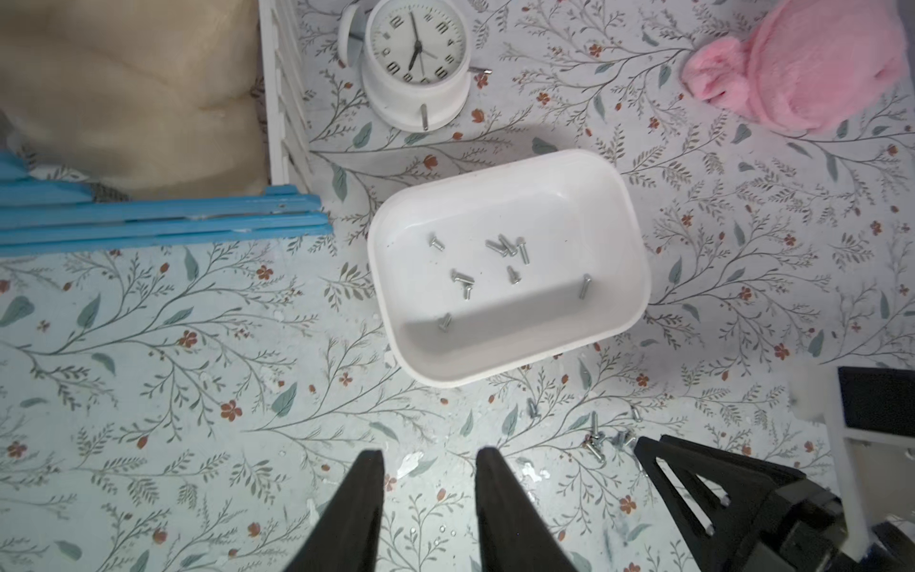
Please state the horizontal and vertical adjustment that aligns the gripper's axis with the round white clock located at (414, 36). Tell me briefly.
21 mm to the left and 146 mm up.
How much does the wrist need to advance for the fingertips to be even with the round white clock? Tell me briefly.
305 mm more.
